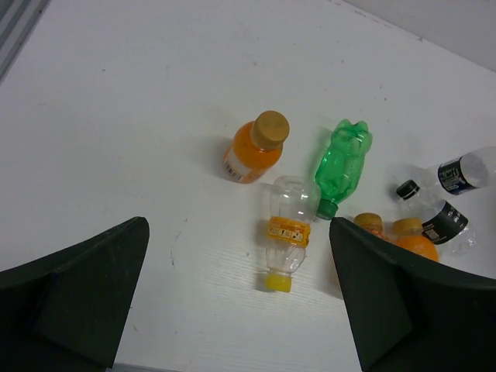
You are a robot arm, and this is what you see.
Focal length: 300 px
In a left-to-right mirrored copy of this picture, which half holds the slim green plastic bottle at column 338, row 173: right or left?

left

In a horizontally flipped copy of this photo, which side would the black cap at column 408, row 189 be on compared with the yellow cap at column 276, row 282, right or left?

left

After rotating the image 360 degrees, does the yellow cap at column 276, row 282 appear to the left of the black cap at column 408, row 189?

yes

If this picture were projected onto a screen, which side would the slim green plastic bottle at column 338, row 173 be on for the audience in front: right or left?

right

